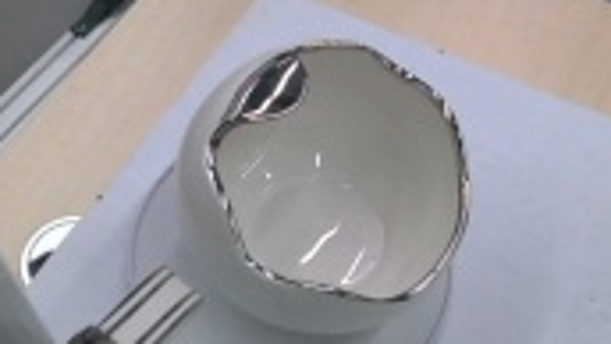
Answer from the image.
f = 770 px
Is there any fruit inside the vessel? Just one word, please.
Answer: No
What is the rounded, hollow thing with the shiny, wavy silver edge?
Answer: It looks like a glossy cream-white ceramic bowl or cup.
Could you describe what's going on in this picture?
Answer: A glossy off-white vessel with an uneven, metallic silver rim sits on a pale bluish-white surface, with light wood visible around it. Part of what looks like a gripper shows at the lower left, and a small round shiny object is partly visible at the left.
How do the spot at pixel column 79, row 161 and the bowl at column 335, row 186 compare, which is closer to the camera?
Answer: bowl at column 335, row 186
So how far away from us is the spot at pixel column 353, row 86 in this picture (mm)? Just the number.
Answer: 377
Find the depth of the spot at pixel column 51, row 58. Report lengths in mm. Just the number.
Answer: 1292
